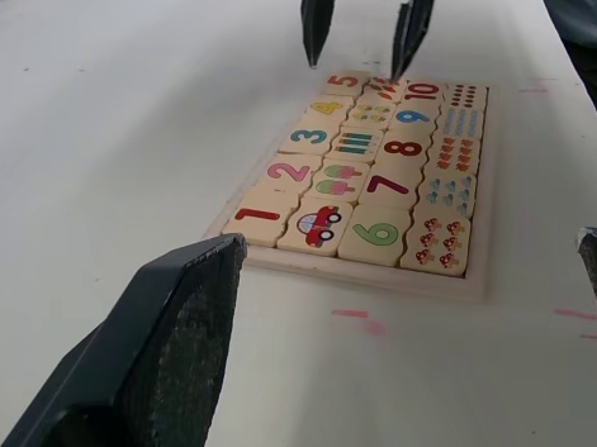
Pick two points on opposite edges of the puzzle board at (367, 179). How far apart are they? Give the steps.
Real span ≈ 12.7 cm
Endpoints: (257, 166), (492, 194)
Span in the image = sqrt((492 - 257)^2 + (194 - 166)^2) = 237 px
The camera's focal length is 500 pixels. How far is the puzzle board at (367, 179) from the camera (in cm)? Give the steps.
Distance from the camera = focal length * real span / span in the image = 500 * 12.7 / 237 = 26.8 cm
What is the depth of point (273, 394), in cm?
16.8
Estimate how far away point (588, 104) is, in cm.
33.0
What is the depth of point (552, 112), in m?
0.32
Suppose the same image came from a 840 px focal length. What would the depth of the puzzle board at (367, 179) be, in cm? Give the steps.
Distance from the camera = focal length * real span / span in the image = 840 * 12.7 / 237 = 45.0 cm
